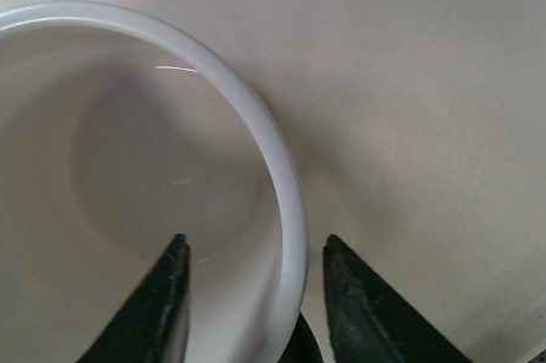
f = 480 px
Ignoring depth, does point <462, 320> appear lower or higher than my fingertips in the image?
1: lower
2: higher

1

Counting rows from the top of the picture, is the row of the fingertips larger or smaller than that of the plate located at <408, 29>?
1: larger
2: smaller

1

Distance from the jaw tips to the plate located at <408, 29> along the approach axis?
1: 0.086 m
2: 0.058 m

1

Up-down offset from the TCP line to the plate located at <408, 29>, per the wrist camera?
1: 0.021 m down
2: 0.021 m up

2

